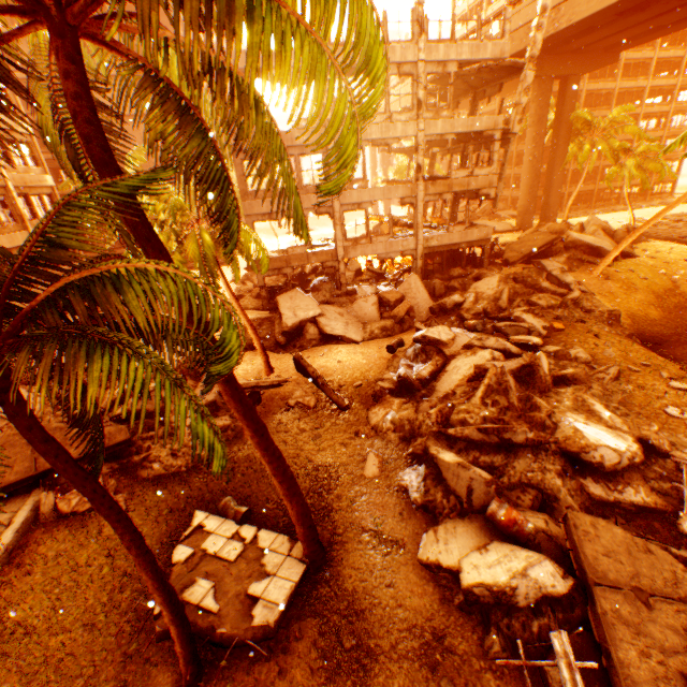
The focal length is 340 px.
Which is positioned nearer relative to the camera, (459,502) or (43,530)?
(459,502)

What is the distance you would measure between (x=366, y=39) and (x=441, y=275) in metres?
18.8

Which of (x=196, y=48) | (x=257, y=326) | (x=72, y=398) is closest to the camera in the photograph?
(x=72, y=398)

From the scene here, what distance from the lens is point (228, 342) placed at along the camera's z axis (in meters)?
2.94

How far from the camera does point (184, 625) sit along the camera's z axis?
222 inches

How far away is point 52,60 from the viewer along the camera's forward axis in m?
4.43

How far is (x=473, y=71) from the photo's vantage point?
2020 centimetres

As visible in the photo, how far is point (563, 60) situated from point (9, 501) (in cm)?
4659

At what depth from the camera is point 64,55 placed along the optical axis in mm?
3598

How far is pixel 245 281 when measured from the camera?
28.5m

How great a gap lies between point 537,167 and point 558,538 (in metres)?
37.4

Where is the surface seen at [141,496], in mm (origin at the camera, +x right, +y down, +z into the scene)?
(-6181, 4672, 10492)

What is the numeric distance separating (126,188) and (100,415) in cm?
258

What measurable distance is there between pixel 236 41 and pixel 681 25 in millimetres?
40590

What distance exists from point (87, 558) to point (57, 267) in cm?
817

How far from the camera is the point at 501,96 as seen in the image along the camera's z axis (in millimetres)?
50688

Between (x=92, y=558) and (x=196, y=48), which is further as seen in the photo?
(x=92, y=558)

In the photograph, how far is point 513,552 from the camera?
273 inches

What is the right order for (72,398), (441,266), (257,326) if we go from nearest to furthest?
(72,398) < (257,326) < (441,266)

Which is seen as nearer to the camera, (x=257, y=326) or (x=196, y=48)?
(x=196, y=48)

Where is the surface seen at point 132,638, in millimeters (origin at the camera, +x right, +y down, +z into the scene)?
(-4346, 6072, 7078)

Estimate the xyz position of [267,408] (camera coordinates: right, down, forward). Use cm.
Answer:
(-311, 267, 1410)

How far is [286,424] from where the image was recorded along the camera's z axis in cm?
1285
